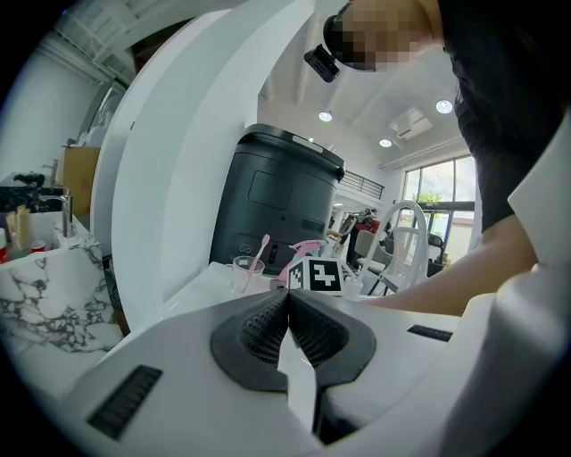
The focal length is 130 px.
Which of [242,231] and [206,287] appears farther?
[242,231]

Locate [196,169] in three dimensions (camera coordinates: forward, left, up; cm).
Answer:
(24.6, 19.3, 12.3)

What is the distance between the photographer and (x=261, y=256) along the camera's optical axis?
1.775 feet

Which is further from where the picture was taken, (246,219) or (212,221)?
(246,219)

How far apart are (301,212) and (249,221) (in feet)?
0.689

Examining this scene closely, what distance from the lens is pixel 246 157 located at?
481 mm

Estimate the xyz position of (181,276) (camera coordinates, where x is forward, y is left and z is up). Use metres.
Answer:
(0.297, 0.282, -0.135)

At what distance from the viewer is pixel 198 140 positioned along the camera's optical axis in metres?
0.214

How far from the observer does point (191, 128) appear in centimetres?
18.1

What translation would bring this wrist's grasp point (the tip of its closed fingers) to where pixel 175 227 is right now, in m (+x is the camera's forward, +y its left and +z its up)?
(0.128, 0.243, 0.051)

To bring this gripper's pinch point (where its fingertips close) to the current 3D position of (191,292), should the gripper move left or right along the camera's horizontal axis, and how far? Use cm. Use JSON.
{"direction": "left", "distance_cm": 23.0}

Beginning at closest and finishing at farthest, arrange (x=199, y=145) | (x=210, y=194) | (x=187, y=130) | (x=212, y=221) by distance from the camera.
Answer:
(x=187, y=130), (x=199, y=145), (x=210, y=194), (x=212, y=221)

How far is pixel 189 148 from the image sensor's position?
0.658 feet

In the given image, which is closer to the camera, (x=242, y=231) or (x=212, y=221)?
(x=212, y=221)

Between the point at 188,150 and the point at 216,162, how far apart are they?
4.47 inches

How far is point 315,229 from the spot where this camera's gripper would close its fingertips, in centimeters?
48.9

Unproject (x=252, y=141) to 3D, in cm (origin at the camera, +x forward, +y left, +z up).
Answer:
(47.1, 13.6, 33.4)

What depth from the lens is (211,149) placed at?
0.882 feet

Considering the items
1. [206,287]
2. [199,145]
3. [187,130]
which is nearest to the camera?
[187,130]

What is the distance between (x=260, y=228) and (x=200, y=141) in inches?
14.16

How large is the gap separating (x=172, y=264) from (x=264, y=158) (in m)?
0.453

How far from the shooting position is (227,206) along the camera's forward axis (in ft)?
1.612

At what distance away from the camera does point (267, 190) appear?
50.1 cm

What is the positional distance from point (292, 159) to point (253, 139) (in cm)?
17.1

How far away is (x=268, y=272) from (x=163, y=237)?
0.419 meters

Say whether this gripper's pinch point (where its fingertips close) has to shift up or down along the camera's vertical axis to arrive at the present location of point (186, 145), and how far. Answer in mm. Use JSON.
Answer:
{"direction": "up", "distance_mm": 200}

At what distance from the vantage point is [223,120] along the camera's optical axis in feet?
0.839
